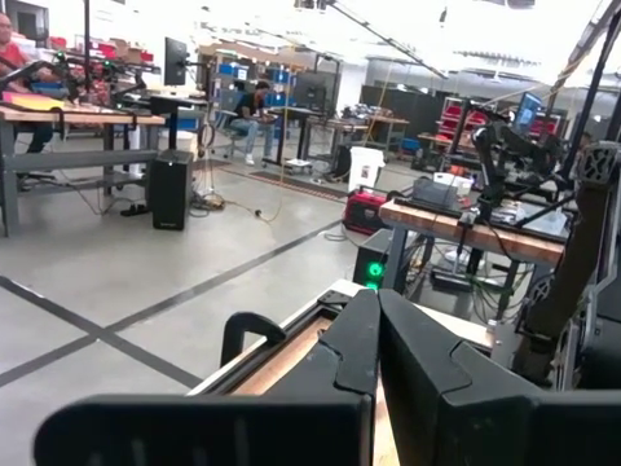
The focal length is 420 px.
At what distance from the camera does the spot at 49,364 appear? around 73.6in
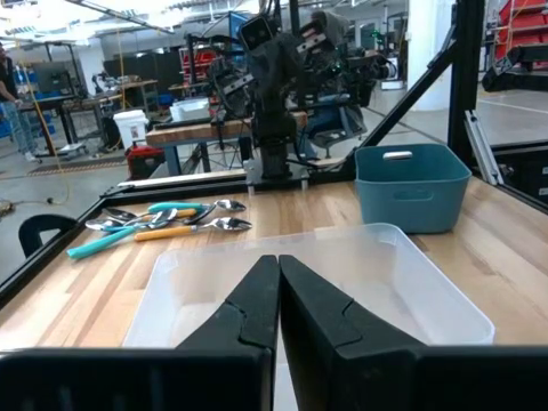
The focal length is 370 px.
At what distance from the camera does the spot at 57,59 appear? around 176.8in
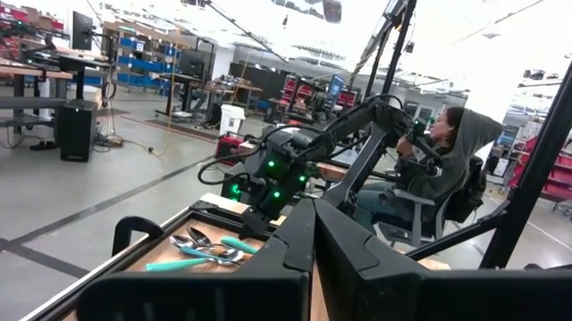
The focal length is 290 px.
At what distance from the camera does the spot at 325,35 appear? around 194.7in
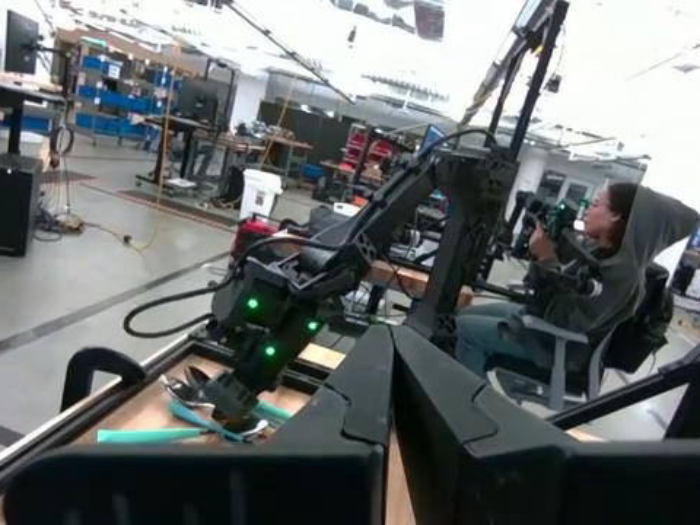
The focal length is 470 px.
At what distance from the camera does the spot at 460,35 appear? around 190.6in
